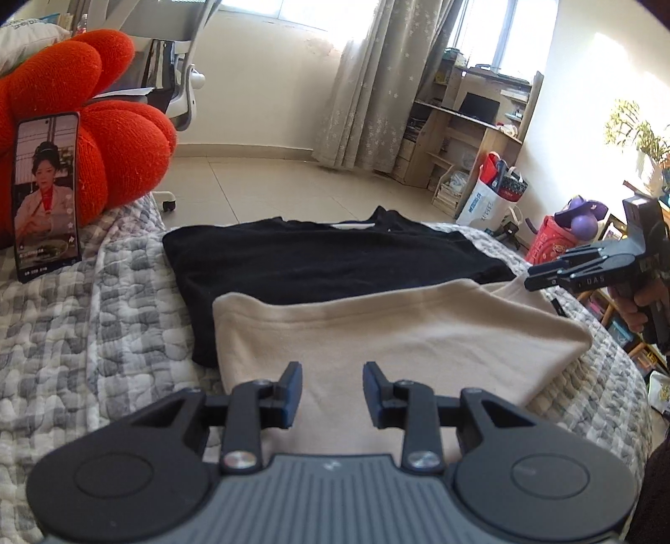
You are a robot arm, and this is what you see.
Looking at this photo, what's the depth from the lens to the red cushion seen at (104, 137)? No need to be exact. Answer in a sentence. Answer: From the viewpoint of this photo, the red cushion seen at (104, 137) is 25 cm away.
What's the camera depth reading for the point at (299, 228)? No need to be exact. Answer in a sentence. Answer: In camera coordinates, the point at (299, 228) has a depth of 34 cm.
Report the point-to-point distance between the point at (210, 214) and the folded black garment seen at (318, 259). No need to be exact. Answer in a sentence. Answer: The estimated distance from the folded black garment seen at (318, 259) to the point at (210, 214) is 112 cm.
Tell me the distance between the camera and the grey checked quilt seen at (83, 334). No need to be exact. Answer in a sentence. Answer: The grey checked quilt seen at (83, 334) lies at roughly 18 cm from the camera.
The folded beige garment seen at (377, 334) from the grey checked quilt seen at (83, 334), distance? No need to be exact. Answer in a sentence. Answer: As the crow flies, the folded beige garment seen at (377, 334) to the grey checked quilt seen at (83, 334) is 22 cm.
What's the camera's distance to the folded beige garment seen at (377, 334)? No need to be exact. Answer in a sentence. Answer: The depth of the folded beige garment seen at (377, 334) is 22 cm.
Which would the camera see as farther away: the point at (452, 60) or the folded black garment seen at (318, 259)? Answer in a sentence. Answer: Between the point at (452, 60) and the folded black garment seen at (318, 259), the object deeper in the scene is the point at (452, 60).
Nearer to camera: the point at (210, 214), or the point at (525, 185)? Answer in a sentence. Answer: Looking at the point at (210, 214) and the point at (525, 185), what sits nearer the lens is the point at (210, 214).
